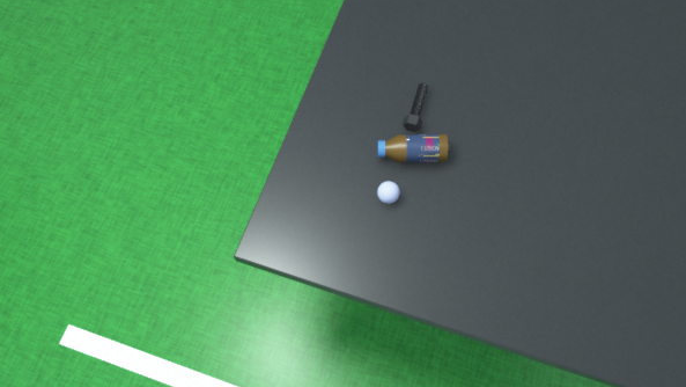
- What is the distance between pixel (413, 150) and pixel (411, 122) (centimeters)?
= 6.9
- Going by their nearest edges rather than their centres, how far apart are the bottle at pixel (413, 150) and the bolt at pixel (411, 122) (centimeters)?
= 2.2
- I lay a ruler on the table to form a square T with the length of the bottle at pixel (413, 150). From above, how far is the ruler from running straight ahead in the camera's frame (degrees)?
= 0
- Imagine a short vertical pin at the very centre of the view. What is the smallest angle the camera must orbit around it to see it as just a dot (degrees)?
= 25
